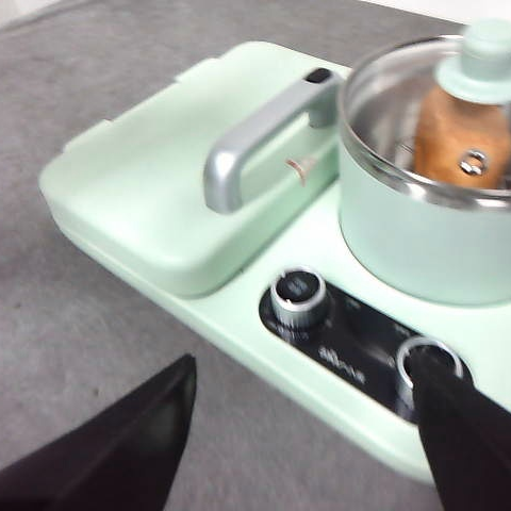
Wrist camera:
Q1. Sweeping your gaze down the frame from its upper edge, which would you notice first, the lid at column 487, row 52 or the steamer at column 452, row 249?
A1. the lid

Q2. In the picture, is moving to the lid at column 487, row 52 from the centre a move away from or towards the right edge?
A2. towards

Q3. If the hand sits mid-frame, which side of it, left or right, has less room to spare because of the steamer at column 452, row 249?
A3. right

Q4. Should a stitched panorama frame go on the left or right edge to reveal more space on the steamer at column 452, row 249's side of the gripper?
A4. right

